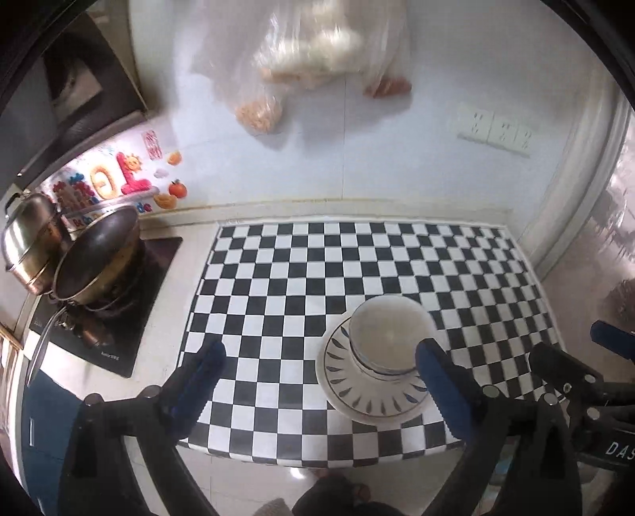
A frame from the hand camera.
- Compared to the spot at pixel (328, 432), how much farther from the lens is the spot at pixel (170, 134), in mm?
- 118 millimeters.
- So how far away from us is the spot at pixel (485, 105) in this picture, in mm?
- 345 millimeters.
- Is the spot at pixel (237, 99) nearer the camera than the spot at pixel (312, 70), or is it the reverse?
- The spot at pixel (312, 70).
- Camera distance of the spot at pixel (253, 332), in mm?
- 410 millimeters.
